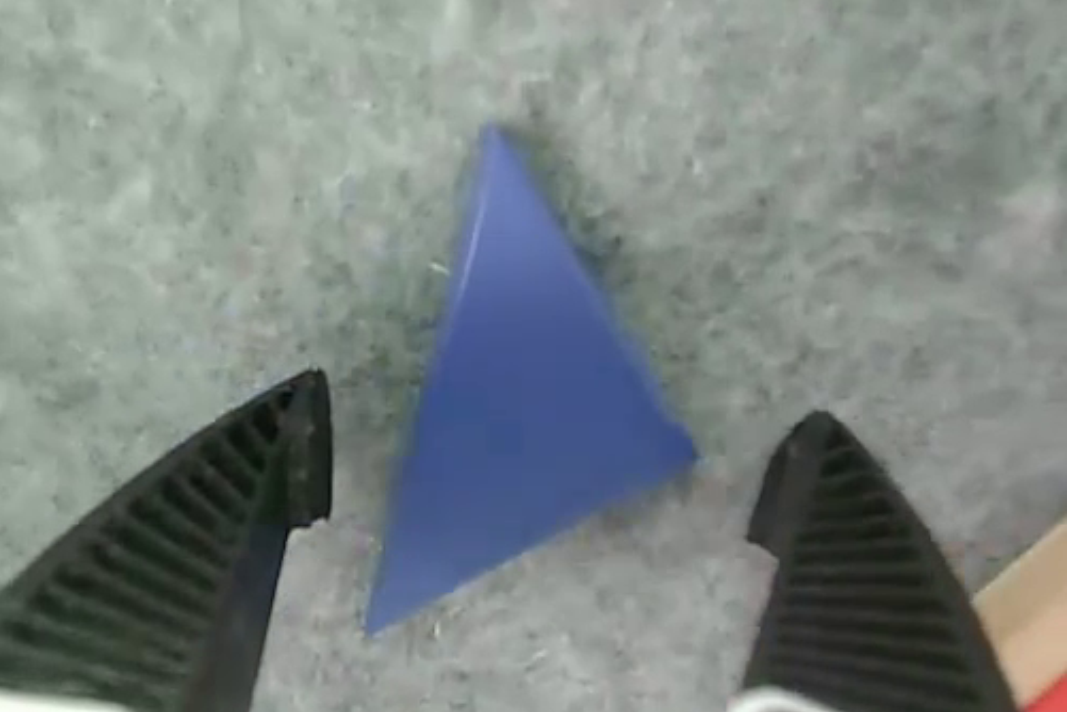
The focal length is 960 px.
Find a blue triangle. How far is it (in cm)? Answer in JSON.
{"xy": [544, 427], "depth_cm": 11.5}
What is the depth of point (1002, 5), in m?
0.112
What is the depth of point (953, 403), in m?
0.124
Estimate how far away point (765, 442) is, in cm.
12.6
